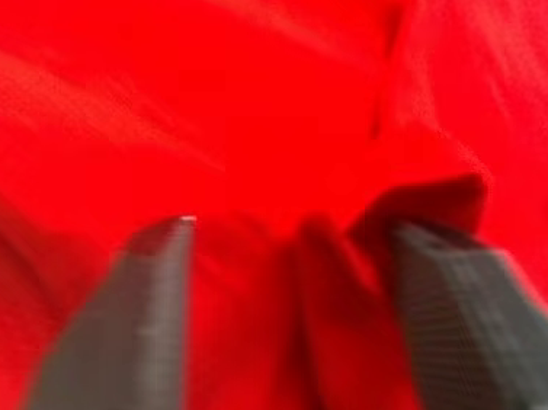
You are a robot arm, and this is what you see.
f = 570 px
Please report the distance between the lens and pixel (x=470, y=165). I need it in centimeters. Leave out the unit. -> 9.2
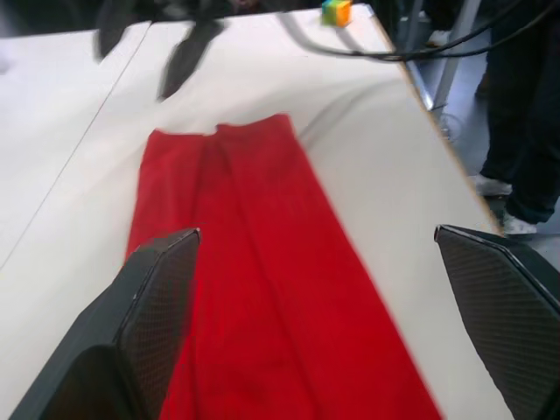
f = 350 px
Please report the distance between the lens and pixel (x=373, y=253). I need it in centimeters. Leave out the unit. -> 25.6
